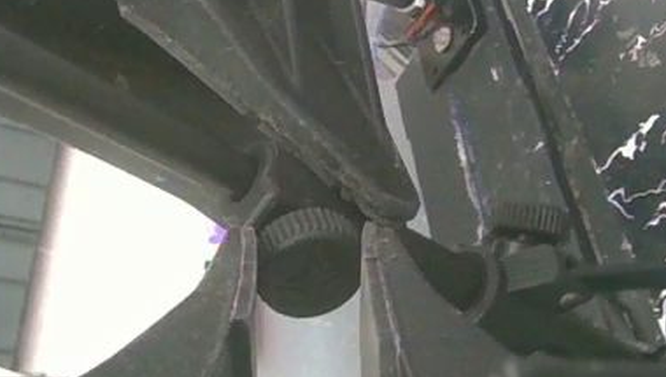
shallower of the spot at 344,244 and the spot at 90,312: spot at 344,244
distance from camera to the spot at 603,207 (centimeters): 37.7
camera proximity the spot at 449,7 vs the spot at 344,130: spot at 344,130
